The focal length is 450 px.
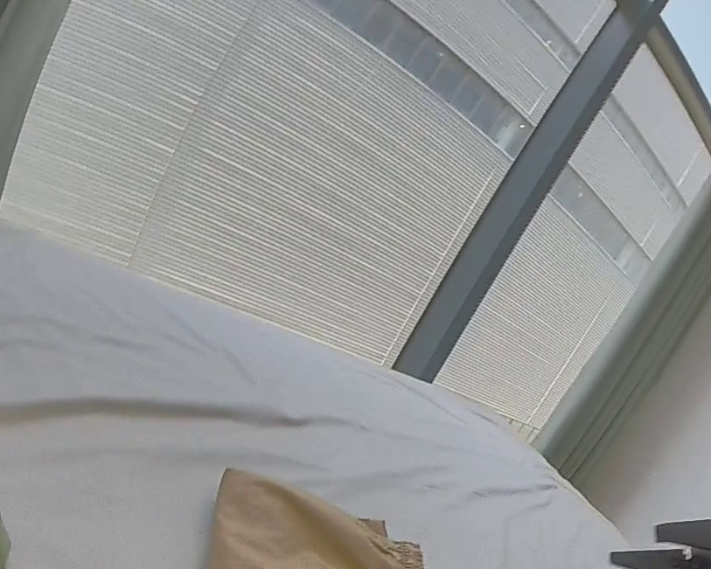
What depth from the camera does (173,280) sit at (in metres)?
1.270

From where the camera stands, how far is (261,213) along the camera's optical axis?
132.2 cm

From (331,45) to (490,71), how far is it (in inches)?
20.15

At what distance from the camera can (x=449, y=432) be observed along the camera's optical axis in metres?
1.119

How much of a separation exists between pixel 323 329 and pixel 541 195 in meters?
0.842

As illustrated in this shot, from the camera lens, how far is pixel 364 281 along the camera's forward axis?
4.923 feet

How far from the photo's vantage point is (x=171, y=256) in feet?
4.109

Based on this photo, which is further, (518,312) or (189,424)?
(518,312)

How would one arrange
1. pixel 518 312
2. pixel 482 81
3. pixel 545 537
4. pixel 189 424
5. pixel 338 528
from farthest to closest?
pixel 518 312 → pixel 482 81 → pixel 545 537 → pixel 189 424 → pixel 338 528

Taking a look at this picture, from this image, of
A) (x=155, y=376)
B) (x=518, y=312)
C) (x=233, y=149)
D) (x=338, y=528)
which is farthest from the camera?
(x=518, y=312)

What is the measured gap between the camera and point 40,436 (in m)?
0.419

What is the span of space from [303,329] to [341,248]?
0.910 feet

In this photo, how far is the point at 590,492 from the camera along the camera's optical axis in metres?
1.796

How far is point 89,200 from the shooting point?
113.3 cm

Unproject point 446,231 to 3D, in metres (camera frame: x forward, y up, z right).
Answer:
(1.554, 0.186, 0.301)

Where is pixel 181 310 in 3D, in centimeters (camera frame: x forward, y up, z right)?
(100.6, -4.4, -38.5)

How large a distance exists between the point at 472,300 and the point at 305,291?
1.788ft

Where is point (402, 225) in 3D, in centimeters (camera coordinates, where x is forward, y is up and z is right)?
(149.2, 19.0, 14.7)

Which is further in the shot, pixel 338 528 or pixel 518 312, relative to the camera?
pixel 518 312

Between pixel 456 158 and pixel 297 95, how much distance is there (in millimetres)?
531

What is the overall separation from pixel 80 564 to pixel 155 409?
27.6 centimetres

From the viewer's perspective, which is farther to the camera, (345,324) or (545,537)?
(345,324)

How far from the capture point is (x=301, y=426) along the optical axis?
740mm
